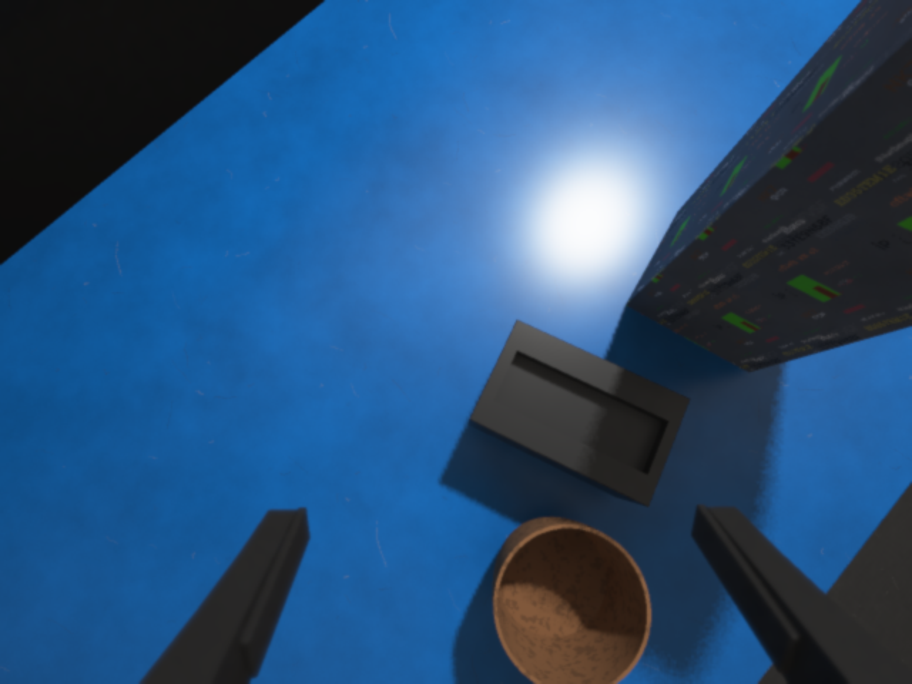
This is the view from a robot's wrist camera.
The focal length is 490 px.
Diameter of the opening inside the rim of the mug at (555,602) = 7.2 cm
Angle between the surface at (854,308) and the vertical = 0°
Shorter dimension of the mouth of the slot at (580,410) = 3.1 cm
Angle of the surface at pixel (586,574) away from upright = 90°
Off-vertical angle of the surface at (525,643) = 4°
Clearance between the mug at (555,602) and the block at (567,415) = 2.2 cm
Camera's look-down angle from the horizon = 77°
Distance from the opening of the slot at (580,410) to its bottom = 1.0 cm
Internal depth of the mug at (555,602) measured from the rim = 5.8 cm
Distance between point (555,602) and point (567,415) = 11.5 cm
